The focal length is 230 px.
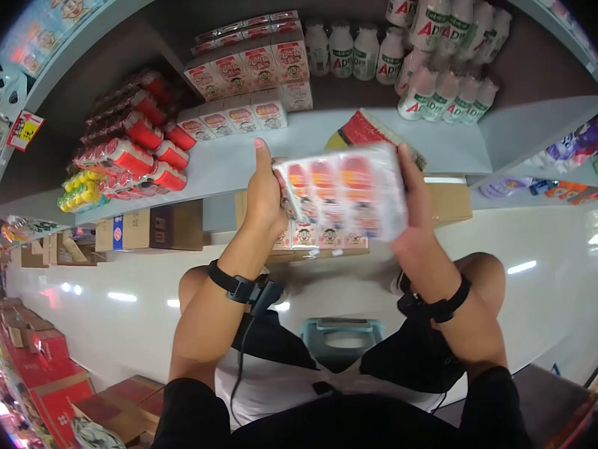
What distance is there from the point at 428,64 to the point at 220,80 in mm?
350

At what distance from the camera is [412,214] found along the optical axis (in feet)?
0.80

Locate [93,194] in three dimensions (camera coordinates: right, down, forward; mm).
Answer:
(-542, -89, 422)

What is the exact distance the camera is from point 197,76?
11.63 inches

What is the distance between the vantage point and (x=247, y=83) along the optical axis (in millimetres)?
335

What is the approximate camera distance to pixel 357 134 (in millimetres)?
273

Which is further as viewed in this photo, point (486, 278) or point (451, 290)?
point (486, 278)

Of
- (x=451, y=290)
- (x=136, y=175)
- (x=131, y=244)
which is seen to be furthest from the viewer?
(x=131, y=244)

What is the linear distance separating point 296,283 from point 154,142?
736mm

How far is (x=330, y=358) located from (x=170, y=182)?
64.8 cm

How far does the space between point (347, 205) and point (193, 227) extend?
72.0 centimetres

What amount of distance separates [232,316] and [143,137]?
337 millimetres

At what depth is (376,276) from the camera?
2.767ft

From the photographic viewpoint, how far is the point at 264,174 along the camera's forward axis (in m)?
0.30

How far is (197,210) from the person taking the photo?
0.85 meters

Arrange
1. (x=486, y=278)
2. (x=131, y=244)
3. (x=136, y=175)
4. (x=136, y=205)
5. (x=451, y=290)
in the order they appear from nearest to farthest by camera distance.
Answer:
(x=451, y=290), (x=486, y=278), (x=136, y=175), (x=136, y=205), (x=131, y=244)

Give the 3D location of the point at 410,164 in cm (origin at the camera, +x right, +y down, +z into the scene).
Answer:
(13.2, -7.2, 24.3)

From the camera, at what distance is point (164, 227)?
2.031 feet

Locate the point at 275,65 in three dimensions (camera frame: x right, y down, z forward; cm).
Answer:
(-3.6, -25.4, 30.2)

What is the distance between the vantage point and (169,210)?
0.67m

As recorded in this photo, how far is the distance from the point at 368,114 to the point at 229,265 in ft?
0.89

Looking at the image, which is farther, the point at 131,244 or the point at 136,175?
the point at 131,244

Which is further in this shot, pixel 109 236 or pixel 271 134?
pixel 109 236
